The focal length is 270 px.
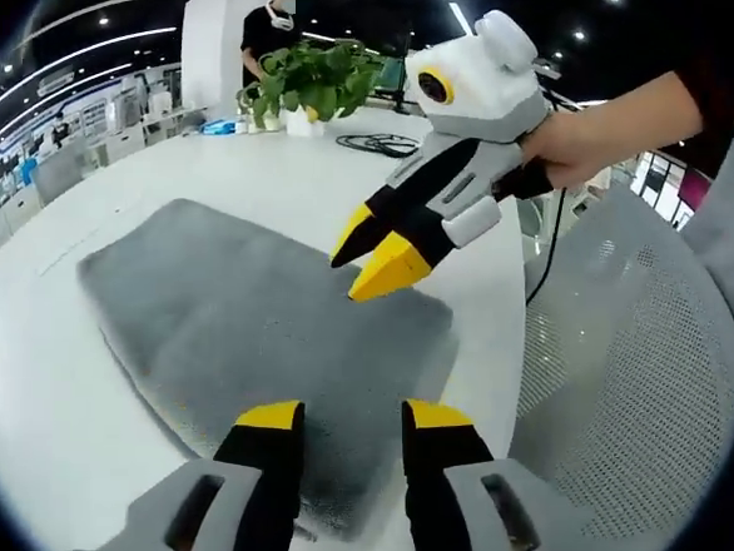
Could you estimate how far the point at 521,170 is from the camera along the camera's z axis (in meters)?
0.127

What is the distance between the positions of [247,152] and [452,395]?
0.606 meters

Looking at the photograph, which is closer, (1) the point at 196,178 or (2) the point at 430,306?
(2) the point at 430,306

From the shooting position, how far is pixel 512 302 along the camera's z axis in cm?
23.9

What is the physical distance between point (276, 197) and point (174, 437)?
31.2cm

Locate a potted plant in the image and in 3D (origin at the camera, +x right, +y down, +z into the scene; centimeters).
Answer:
(304, 84), at (-15.0, -46.7, 51.3)

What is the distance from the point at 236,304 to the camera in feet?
0.634

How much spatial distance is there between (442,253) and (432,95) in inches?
3.86

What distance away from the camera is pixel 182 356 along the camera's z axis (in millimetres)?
149

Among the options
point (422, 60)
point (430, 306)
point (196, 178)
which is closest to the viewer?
point (422, 60)

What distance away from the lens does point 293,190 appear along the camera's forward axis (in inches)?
14.19

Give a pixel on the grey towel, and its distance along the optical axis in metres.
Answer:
(248,322), 0.183 metres

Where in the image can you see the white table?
(48,405)

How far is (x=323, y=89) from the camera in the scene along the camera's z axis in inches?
20.10

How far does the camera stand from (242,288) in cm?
20.8

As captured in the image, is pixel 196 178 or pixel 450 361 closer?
pixel 450 361

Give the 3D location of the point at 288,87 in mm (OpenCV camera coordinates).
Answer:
(-191, -465, 512)

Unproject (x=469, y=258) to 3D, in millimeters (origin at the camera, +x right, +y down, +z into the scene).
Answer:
(116, -20, 286)

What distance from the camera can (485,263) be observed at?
0.931 ft

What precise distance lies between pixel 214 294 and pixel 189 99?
12.427 feet
